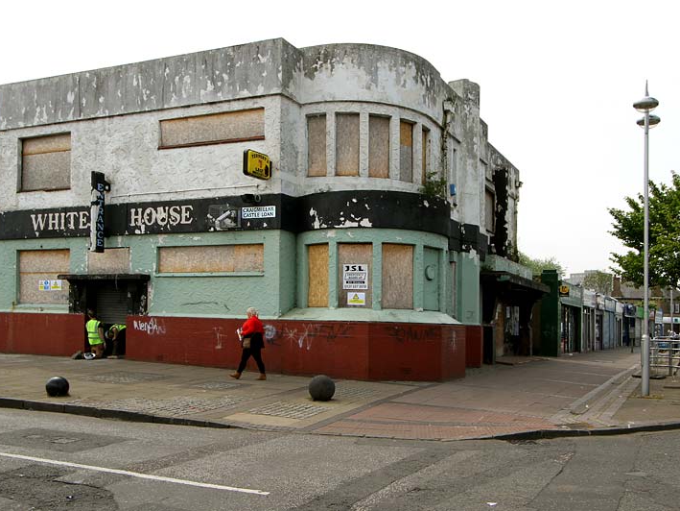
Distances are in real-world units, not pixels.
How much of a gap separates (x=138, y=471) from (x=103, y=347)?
12888mm

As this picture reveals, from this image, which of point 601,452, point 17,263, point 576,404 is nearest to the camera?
point 601,452

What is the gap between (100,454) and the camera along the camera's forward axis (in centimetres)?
829

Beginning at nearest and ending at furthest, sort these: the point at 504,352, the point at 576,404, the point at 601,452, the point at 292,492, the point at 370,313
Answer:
the point at 292,492 < the point at 601,452 < the point at 576,404 < the point at 370,313 < the point at 504,352

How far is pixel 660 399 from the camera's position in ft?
48.0

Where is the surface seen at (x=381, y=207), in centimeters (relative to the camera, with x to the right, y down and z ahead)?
(96, -110, 1693)

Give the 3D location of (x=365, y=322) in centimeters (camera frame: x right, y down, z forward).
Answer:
(58, 148, 1623)

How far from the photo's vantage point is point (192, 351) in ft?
59.8

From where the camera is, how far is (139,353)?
19023 millimetres

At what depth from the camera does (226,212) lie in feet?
58.5

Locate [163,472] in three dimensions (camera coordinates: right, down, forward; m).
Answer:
(-1.80, 2.20, 7.50)

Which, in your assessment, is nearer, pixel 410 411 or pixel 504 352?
pixel 410 411

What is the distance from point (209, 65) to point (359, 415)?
10.6 meters

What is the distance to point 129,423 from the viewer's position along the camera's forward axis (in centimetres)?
1096

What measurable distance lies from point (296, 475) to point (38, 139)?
16.9 m

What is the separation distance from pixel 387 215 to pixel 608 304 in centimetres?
3832

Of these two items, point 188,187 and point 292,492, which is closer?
point 292,492

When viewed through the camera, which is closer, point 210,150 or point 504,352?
point 210,150

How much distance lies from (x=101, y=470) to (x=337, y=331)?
925 cm

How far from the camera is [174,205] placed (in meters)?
18.8

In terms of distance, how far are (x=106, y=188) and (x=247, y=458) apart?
13202mm

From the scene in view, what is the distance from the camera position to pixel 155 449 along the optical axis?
8744 millimetres

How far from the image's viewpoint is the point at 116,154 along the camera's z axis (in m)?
19.7
